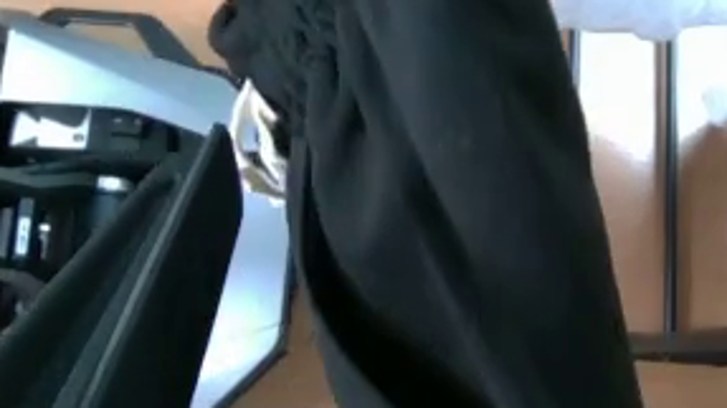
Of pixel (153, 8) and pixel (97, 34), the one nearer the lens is pixel (97, 34).
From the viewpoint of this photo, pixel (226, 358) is 100 cm away.
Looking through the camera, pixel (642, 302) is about 121 cm away.
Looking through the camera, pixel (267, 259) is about 104 cm away.
